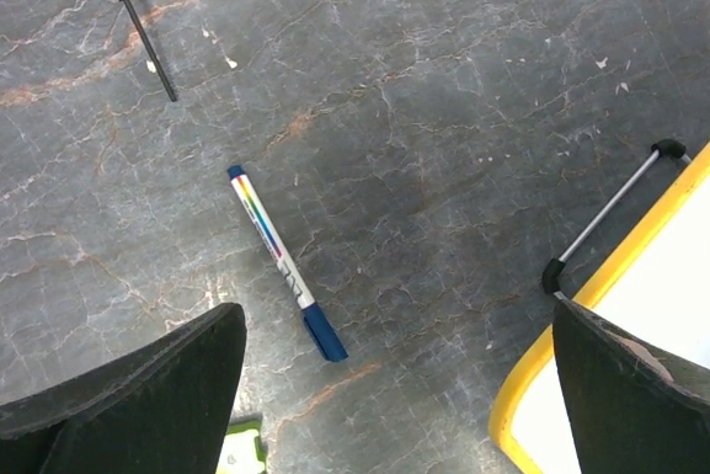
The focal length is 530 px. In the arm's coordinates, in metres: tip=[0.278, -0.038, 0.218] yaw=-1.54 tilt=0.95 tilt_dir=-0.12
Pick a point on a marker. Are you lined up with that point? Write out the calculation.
Marker: pixel (327, 342)
Spot straight below the gripper: (337, 292)
Error right in the picture ~ -0.007 m
Error up in the picture ~ -0.032 m
Picture right, in the arm's axes = (cos(yaw), sin(yaw)) = (cos(-1.54), sin(-1.54)) = (0.031, -1.000)
Picture up, in the arm's axes = (-sin(yaw), cos(yaw)) = (1.000, 0.031)
Move = error right * picture right + error up * picture up = -0.007 * (0.031, -1.000) + (-0.032) * (1.000, 0.031) = (-0.032, 0.006) m
Target = tip + move = (0.278, -0.038) + (-0.032, 0.006) = (0.246, -0.032) m
Length of the move = sqrt((-0.032)**2 + 0.006**2) = 0.033 m
Lined up (within 0.02 m)? 0.033 >= 0.02, so no
